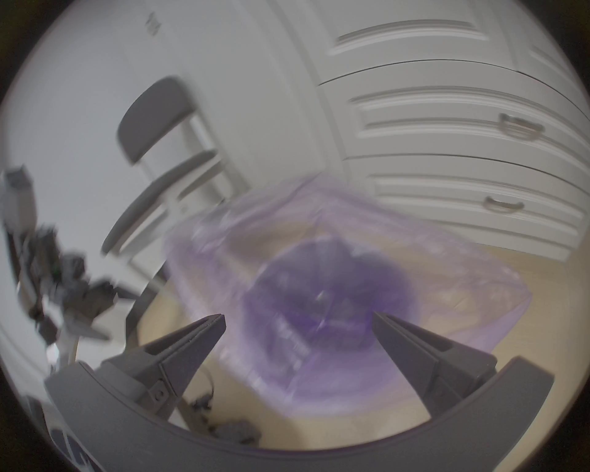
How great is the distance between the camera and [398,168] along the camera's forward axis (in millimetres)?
307

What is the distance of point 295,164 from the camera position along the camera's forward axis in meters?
0.46

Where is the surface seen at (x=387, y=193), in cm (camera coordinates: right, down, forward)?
(24.2, -11.1, 37.2)

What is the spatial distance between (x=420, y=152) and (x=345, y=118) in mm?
173

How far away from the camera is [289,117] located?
1.128ft

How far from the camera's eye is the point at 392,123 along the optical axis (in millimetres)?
241

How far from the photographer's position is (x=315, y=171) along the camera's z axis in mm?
443

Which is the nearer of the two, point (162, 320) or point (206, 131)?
point (206, 131)

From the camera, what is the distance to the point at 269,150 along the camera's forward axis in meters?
0.46

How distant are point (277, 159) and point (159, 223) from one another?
0.38 m

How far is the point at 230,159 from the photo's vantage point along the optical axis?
1.948 ft

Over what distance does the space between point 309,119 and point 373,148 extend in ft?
0.54

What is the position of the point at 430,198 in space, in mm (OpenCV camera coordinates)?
(329, -93, 308)

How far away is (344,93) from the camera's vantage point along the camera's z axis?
0.24m

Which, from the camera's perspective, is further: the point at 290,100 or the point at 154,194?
the point at 290,100

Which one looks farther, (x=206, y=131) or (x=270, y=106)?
(x=206, y=131)

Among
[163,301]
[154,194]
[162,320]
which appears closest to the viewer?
[154,194]

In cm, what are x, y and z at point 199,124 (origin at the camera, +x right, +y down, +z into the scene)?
(-33.7, -39.5, 43.8)

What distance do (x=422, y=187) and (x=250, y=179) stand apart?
0.60 meters

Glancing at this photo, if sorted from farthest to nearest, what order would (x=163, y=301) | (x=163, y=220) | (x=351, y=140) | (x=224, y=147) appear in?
(x=163, y=301) → (x=224, y=147) → (x=351, y=140) → (x=163, y=220)

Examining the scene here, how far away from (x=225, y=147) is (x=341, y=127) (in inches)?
18.06

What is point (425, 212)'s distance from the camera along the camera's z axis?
13.45 inches

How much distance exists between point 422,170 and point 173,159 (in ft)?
3.55
